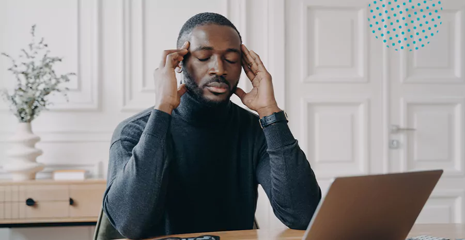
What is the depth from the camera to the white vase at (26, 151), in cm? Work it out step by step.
Edges: (24, 122), (24, 180)
Actual size across the line of sight ≈ 31.1 cm
Size in the image = 180 − 122 = 58 px
Focal length ≈ 460 px
Distance from the camera = focal length × actual size ÷ size in the image = 460 × 31.1 ÷ 58 = 246.7 cm
